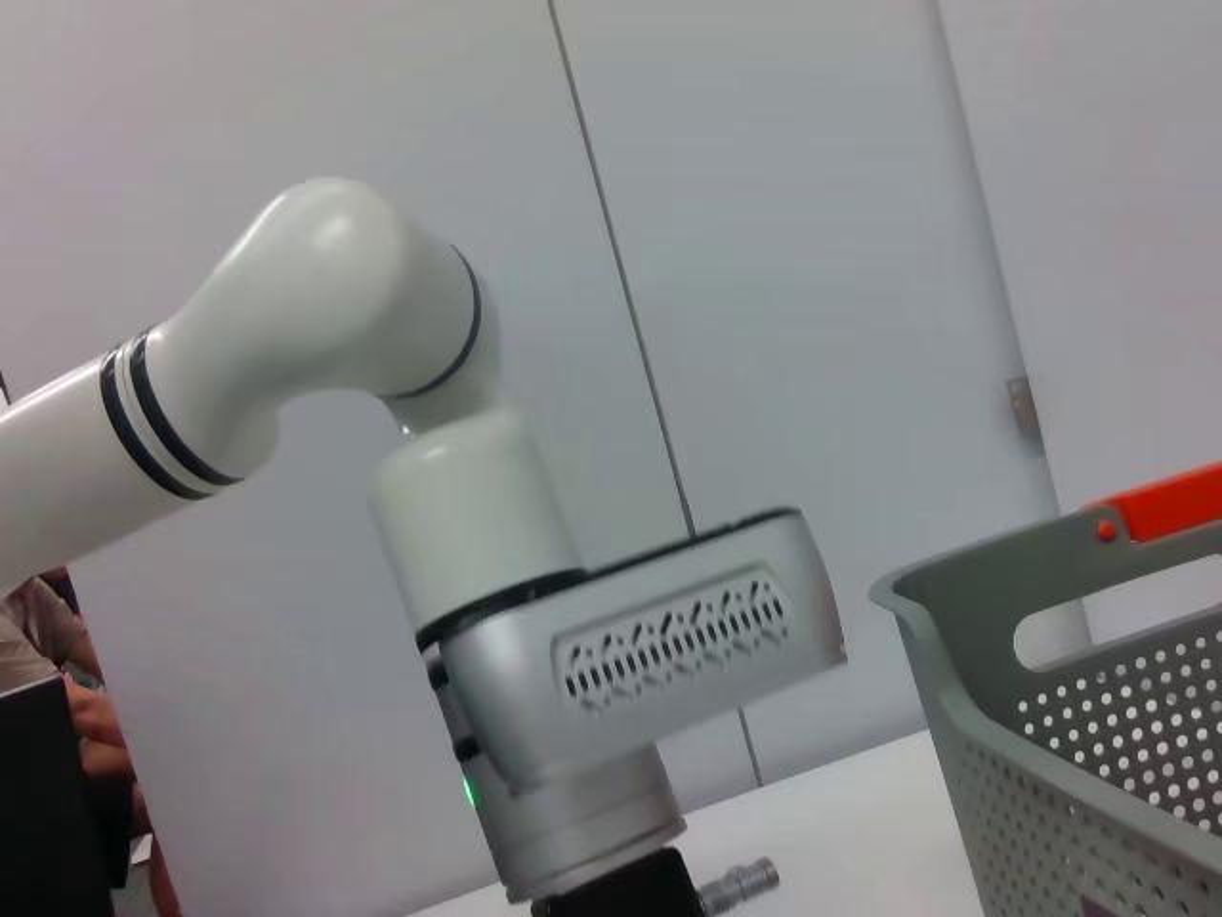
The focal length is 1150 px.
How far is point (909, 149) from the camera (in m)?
0.807
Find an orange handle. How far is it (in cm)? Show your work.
Pixel: (1165, 507)
Opposite edges: (1157, 481), (1173, 532)
Span in pixels = sqrt((1173 - 1157)^2 + (532 - 481)^2) = 53 px
Actual span ≈ 2.4 cm
Depth = focal length * actual span / span in pixels = 1150 * 2.4 / 53 = 52.1 cm
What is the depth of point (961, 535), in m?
0.848
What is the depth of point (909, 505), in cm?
84.2
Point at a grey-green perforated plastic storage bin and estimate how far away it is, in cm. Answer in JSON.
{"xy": [1054, 774], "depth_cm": 34.5}
